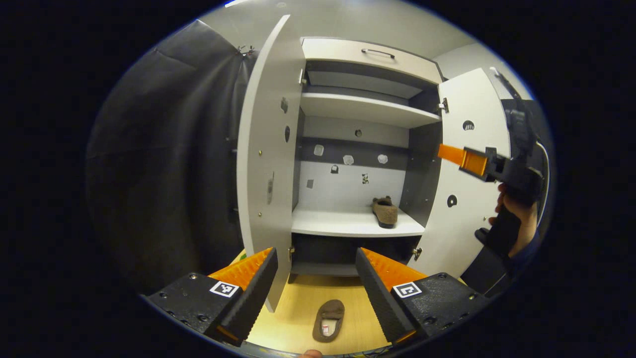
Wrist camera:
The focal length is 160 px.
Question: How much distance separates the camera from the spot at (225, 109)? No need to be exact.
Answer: about 65 centimeters

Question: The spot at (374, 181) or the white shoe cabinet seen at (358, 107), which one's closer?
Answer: the white shoe cabinet seen at (358, 107)

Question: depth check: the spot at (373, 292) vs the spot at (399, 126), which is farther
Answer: the spot at (399, 126)

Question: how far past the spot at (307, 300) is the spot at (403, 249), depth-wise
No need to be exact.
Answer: about 14 centimeters

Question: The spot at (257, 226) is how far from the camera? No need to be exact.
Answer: about 22 centimeters

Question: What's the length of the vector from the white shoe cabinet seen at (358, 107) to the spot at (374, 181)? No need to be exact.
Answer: about 36 centimeters

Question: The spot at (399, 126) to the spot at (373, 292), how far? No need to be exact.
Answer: about 66 centimeters

